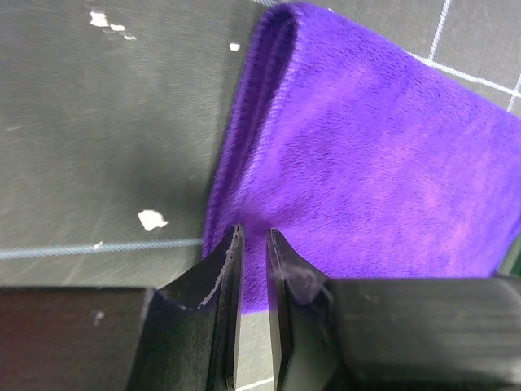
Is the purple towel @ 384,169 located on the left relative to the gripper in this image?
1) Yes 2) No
2
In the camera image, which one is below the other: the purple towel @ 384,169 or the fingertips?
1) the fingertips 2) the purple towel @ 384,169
1
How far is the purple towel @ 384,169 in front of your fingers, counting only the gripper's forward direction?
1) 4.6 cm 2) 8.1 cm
1
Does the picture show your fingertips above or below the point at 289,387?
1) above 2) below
1
